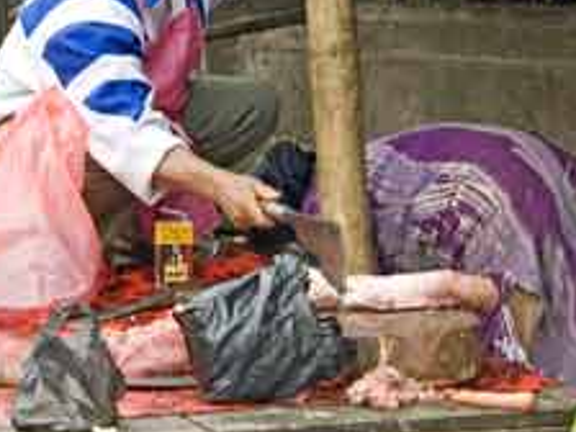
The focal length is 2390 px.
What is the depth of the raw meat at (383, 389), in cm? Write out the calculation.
Edge pixels: (348, 386), (420, 400)
Physical size: about 14.9 cm
Apparent size = sqrt((420 - 348)^2 + (400 - 386)^2) = 73 px
Depth = focal length * physical size / apparent size = 2390 * 14.9 / 73 = 487.8 cm
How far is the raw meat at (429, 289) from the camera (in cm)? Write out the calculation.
Edge pixels: (345, 289), (499, 290)
Physical size: about 33.8 cm
Apparent size = sqrt((499 - 345)^2 + (290 - 289)^2) = 154 px
Depth = focal length * physical size / apparent size = 2390 * 33.8 / 154 = 524.6 cm
